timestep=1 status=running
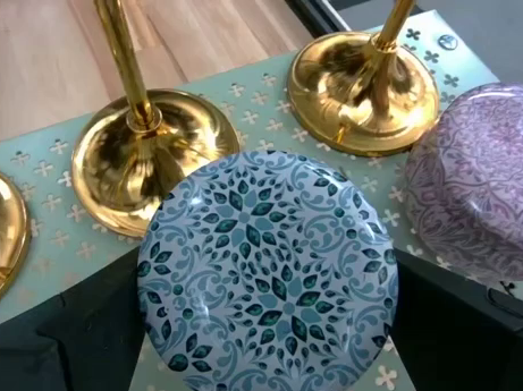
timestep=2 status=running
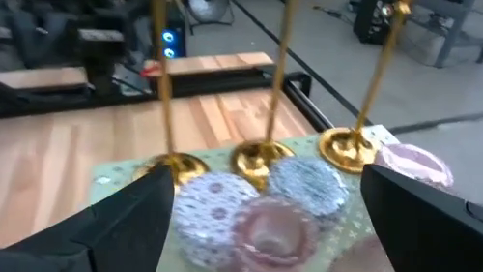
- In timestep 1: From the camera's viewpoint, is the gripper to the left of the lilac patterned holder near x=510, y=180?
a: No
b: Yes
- b: Yes
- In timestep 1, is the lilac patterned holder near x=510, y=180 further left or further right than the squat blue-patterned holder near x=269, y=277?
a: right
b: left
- a: right
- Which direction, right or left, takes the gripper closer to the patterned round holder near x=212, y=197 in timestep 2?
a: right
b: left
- b: left
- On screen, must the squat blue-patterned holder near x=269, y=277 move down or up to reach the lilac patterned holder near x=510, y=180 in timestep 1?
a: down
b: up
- b: up
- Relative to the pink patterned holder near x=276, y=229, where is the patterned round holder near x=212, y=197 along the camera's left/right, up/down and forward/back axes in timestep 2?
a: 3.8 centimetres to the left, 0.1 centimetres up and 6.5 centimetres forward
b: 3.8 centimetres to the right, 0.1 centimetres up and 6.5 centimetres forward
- a: 3.8 centimetres to the left, 0.1 centimetres up and 6.5 centimetres forward
